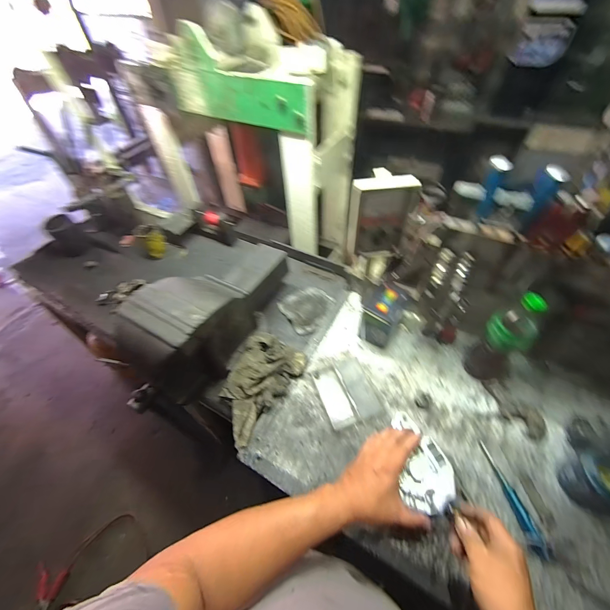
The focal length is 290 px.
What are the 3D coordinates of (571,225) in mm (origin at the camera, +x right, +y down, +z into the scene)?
(445, -132, 486)

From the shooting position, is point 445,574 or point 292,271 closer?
point 445,574

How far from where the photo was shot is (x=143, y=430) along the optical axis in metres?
1.598

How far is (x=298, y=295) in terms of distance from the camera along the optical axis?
0.998 m

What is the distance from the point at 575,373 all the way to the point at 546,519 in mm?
380

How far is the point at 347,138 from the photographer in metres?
1.097

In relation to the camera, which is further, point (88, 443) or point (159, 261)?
point (88, 443)

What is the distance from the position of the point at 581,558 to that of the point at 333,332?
65.7 cm

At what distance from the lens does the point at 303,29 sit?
1.007 meters

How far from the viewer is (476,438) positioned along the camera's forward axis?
651 millimetres

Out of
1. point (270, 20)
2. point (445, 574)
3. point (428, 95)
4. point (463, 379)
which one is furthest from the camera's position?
point (428, 95)

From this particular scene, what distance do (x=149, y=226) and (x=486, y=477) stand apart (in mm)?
1298

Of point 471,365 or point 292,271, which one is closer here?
point 471,365

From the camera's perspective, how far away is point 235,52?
982mm

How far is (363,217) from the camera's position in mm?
617

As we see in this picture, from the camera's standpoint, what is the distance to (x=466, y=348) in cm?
78.1

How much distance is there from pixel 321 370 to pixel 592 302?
0.593 m

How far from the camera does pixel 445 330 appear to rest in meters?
0.807

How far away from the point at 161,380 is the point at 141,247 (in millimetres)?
755

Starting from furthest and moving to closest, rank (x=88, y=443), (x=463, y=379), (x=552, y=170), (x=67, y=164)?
(x=88, y=443)
(x=67, y=164)
(x=463, y=379)
(x=552, y=170)

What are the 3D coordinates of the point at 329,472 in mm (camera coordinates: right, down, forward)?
(53, 368, 621)

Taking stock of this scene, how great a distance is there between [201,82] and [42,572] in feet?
6.191

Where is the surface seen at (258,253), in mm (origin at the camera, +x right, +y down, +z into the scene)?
(-156, -169, 969)
